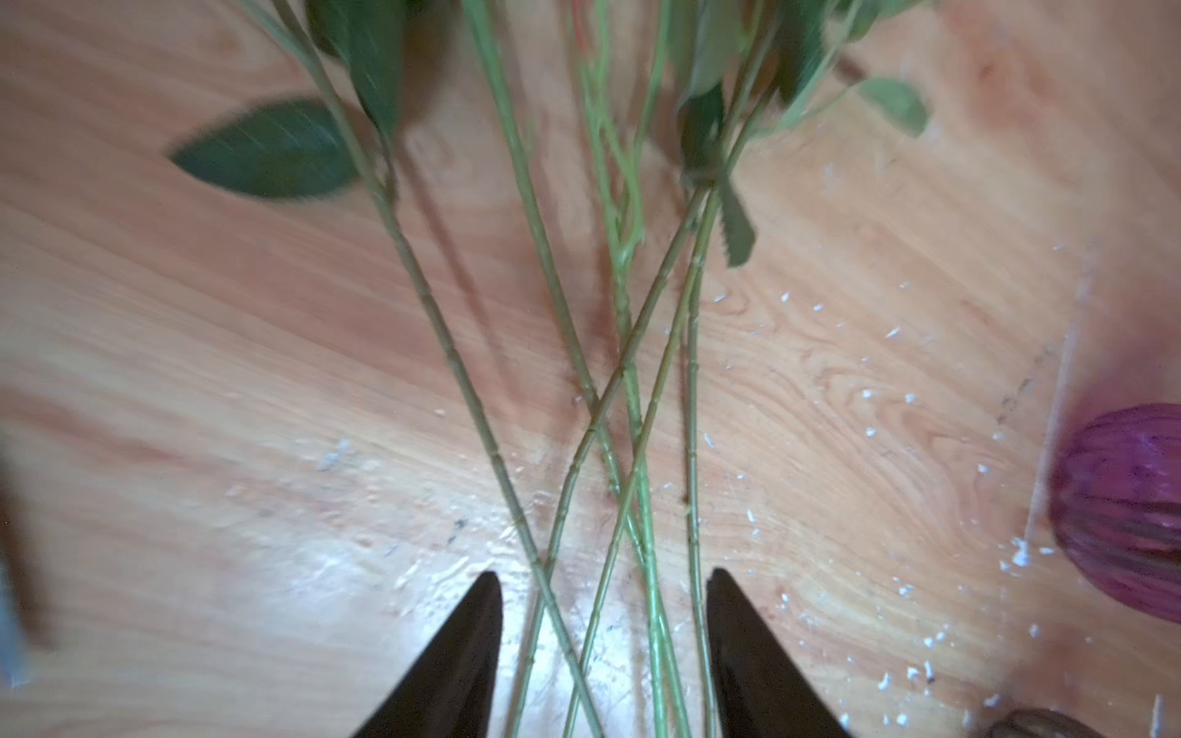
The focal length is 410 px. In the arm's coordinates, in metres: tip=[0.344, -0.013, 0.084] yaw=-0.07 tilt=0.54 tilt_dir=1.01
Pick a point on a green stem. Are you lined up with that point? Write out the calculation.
Green stem: at (293, 39)
Going straight down, the gripper lands at: (549, 493)
Offset right in the picture ≈ -0.086 m
Offset up in the picture ≈ 0.147 m
Picture right, in the arm's axes = (cos(yaw), sin(yaw)) = (cos(-0.07), sin(-0.07)) = (0.998, -0.070)
Picture up, in the arm's axes = (-sin(yaw), cos(yaw)) = (0.070, 0.998)
Move = offset right × picture right + offset up × picture up = -0.086 × (0.998, -0.070) + 0.147 × (0.070, 0.998) = (-0.076, 0.153) m
Goal = tip + move = (0.344, -0.013) + (-0.076, 0.153) = (0.268, 0.140) m
Length of the move = √((-0.076)² + 0.153²) = 0.171 m
Lined up (within 0.02 m)? 0.171 ≥ 0.02, so no
